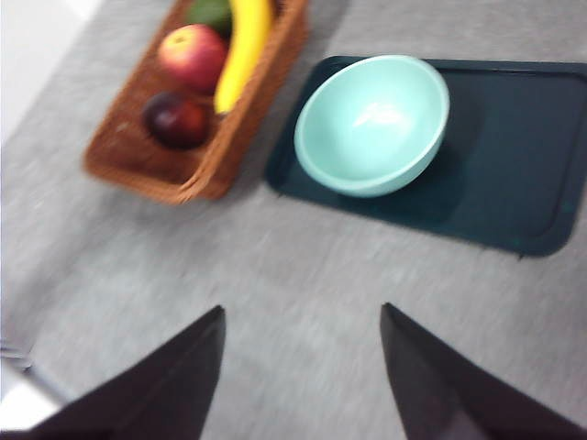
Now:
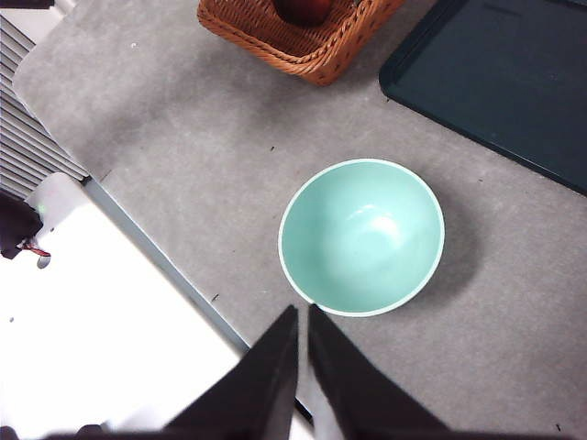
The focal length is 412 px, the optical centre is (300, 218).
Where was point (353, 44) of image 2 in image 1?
[233, 155]
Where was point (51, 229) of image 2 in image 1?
out of view
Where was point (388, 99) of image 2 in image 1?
[279, 196]
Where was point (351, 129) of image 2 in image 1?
[252, 235]
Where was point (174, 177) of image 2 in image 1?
[96, 331]
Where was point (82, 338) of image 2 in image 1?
out of view
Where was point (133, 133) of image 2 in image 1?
[50, 295]
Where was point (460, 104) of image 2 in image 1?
hidden
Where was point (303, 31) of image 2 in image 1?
[188, 153]
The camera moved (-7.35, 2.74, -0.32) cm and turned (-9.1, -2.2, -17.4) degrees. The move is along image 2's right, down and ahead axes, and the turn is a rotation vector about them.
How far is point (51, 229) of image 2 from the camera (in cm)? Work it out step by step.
Match in image 1: out of view, so can't triangulate
Depth by eye ~ 48.7 cm
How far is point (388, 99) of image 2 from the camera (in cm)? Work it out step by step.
Match in image 1: (279, 196)
Lens distortion: small
Corrected for the turn = (279, 196) rotated by (9.1, 2.2, 17.4) degrees = (312, 127)
Parallax in x = 312 - 388 = -76 px
Pixels from centre = 312 - 300 = 12 px
Depth = (focal length * move right - pixels from centre * move ahead) / parallax = (412 * (-7.35) - 12 * (-0.32)) / (-76) = (-3028.2 - (-3.84)) / (-76) = -3024.36 / (-76) = 39.8 cm
